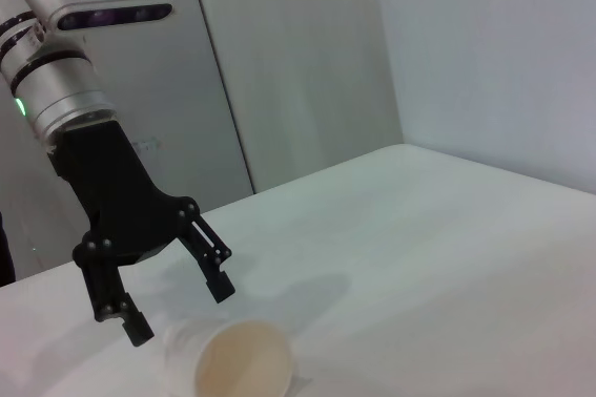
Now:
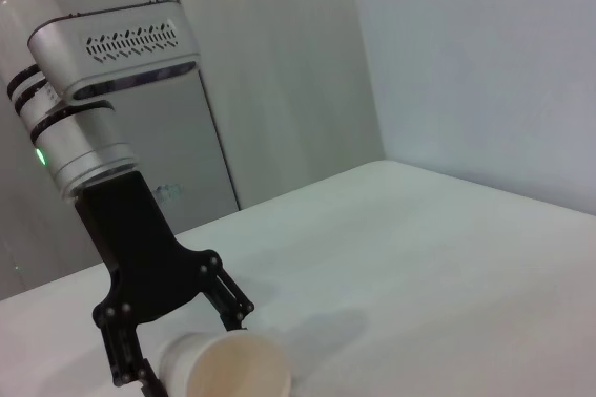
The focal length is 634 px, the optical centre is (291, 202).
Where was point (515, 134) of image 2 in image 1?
[534, 118]
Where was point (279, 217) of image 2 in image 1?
[292, 200]
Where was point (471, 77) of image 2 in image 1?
[490, 59]
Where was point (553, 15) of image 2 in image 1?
out of view
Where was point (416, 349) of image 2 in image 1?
[427, 331]
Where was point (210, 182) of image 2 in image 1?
[226, 167]
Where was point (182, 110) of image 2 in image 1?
[198, 95]
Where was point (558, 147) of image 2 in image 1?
[578, 131]
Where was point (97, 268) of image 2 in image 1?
hidden
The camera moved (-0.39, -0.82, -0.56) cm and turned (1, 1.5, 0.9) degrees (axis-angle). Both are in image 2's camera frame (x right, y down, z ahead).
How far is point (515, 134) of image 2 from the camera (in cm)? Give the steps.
In image 1: (534, 118)
Lens distortion: small
Corrected for the turn = (534, 118) rotated by (-1, -1.5, -0.9) degrees = (513, 126)
Parallax in y = 126 - 134 = -8 px, too small to triangulate
Depth by eye ≈ 67.5 cm
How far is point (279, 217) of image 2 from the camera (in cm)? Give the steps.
In image 1: (292, 200)
Lens distortion: small
Corrected for the turn = (292, 200) rotated by (-1, -1.5, -0.9) degrees = (275, 211)
Parallax in y = 211 - 217 = -6 px, too small to triangulate
Depth by eye ≈ 79.8 cm
